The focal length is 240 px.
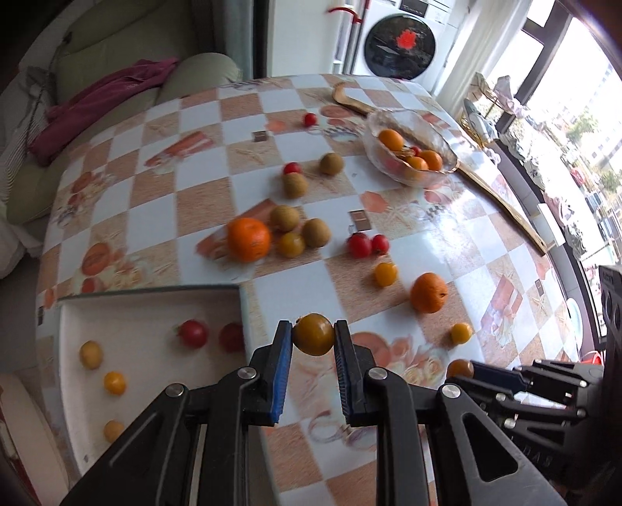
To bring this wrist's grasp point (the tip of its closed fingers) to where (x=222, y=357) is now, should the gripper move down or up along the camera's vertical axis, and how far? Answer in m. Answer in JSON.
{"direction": "down", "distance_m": 0.039}

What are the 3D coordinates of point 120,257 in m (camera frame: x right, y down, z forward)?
(-0.203, -0.009, 0.193)

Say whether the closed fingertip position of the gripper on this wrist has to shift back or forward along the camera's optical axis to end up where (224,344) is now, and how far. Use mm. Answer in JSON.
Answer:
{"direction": "forward", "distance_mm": 35}

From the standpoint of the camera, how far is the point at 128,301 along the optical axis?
0.16 m

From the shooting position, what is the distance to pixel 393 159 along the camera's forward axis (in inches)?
8.96

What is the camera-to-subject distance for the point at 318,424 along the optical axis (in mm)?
162

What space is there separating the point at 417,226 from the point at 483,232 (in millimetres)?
114

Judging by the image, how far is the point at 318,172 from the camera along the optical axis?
0.26 metres

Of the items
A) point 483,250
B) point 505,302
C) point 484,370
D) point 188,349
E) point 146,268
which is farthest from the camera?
point 483,250

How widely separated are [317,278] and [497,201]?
31.4 cm

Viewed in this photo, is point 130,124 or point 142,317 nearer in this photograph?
point 142,317

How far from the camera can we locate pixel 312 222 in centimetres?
20.7

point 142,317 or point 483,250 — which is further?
point 483,250

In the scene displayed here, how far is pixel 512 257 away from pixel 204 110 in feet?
1.67

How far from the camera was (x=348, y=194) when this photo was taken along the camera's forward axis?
25.3 cm

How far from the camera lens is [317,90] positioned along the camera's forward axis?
0.34 meters

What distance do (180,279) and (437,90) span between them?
6.509 ft

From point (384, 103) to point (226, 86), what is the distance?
0.932 feet

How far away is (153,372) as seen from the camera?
0.510 ft

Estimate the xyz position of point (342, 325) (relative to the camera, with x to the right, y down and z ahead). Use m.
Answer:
(0.014, 0.029, 0.112)

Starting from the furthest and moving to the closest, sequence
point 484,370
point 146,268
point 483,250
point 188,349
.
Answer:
point 483,250 > point 146,268 > point 188,349 > point 484,370

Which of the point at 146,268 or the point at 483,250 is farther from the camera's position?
the point at 483,250

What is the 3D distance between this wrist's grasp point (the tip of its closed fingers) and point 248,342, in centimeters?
5.2

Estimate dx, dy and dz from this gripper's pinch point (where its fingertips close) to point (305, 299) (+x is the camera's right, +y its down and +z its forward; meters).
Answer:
(-0.007, -0.006, 0.072)

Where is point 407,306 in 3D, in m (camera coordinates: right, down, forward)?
(0.088, 0.038, 0.210)

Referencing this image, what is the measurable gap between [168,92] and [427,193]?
66.4 cm

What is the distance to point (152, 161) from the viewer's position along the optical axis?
246 mm
